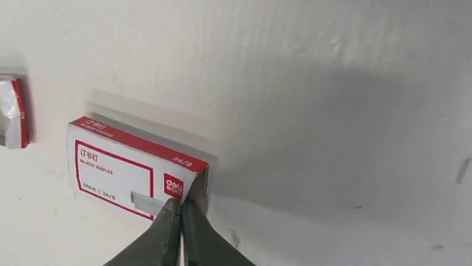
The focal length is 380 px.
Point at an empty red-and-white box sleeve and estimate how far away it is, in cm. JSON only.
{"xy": [127, 170], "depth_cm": 15.5}
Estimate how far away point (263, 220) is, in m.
0.144
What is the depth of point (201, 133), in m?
0.149
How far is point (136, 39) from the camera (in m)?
0.153
